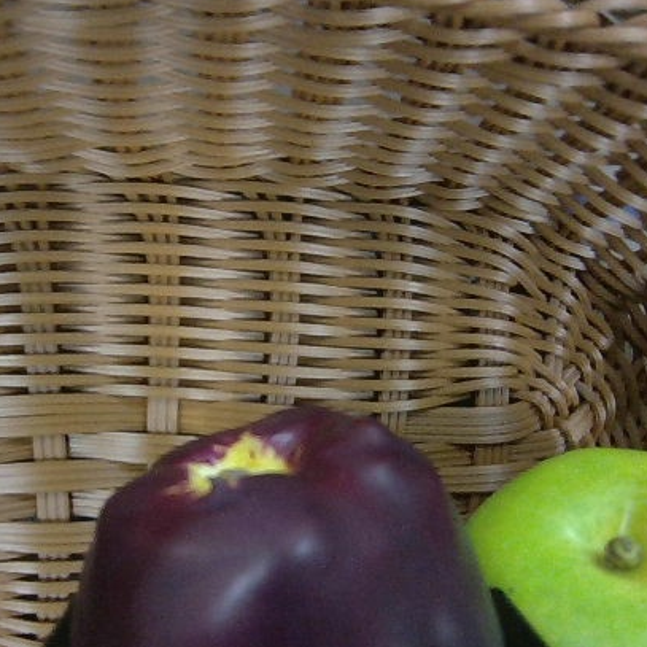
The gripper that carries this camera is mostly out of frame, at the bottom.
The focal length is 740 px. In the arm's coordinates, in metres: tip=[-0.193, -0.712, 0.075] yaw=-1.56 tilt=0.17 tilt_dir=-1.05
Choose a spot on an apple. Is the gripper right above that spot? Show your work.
Apple: pixel (282, 582)
Where the gripper would land: (239, 544)
Offset right in the picture ~ -0.009 m (as if seen from straight overhead; perspective puts the point's pixel right of the landing spot)
Offset up in the picture ~ 0.023 m (as if seen from straight overhead; perspective puts the point's pixel below the landing spot)
Picture right, in the arm's axes = (cos(yaw), sin(yaw)) = (cos(-1.56), sin(-1.56)) = (0.011, -1.000)
Picture up, in the arm's axes = (-sin(yaw), cos(yaw)) = (1.000, 0.011)
Move = offset right * picture right + offset up * picture up = -0.009 * (0.011, -1.000) + 0.023 * (1.000, 0.011) = (0.023, 0.009) m
Goal = tip + move = (-0.193, -0.712) + (0.023, 0.009) = (-0.170, -0.703) m
Distance to move = sqrt(0.023**2 + 0.009**2) = 0.025 m
Lined up (within 0.02 m)? 0.025 >= 0.02, so no
